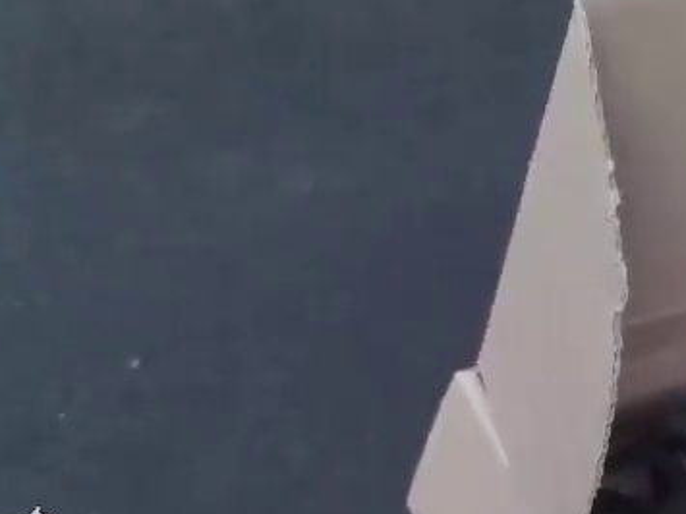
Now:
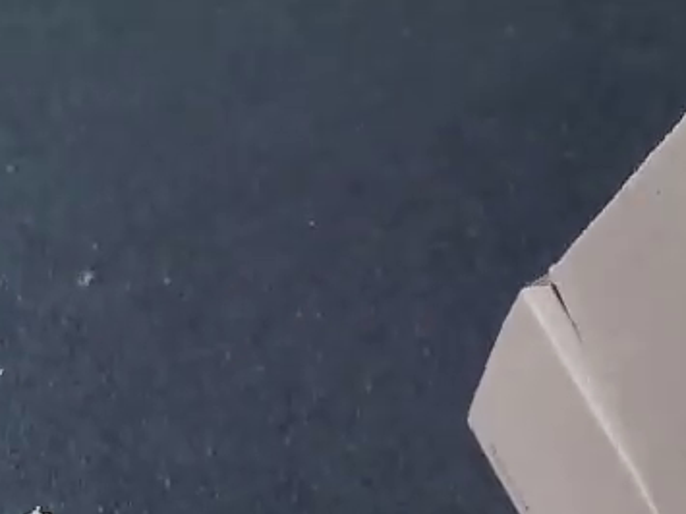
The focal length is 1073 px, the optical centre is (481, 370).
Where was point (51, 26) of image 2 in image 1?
[112, 184]
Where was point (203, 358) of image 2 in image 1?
[216, 444]
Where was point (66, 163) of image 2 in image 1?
[120, 289]
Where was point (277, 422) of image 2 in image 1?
[267, 495]
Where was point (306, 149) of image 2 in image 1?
[303, 308]
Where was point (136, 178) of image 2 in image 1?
[174, 309]
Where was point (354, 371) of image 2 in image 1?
[328, 468]
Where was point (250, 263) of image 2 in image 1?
[256, 382]
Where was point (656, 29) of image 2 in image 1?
hidden
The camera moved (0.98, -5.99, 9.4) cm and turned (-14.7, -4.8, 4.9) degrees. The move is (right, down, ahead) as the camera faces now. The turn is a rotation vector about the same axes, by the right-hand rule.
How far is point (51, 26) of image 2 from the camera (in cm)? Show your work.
Same point in image 1: (112, 184)
Lens distortion: too large to triangulate
Estimated depth: about 31.1 cm
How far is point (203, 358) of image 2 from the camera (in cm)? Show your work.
Same point in image 1: (216, 444)
Lens distortion: too large to triangulate
Estimated depth: about 28.0 cm
